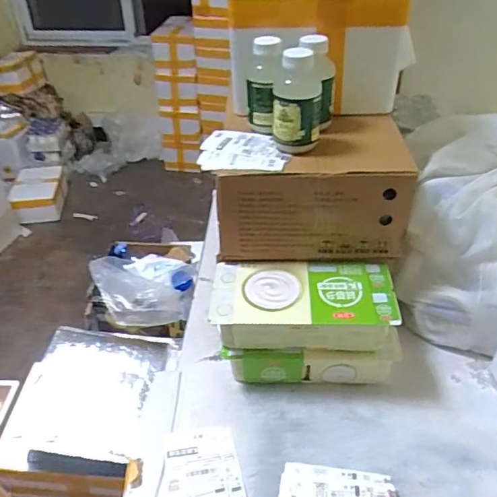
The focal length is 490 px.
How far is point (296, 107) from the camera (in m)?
0.62
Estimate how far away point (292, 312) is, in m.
0.66
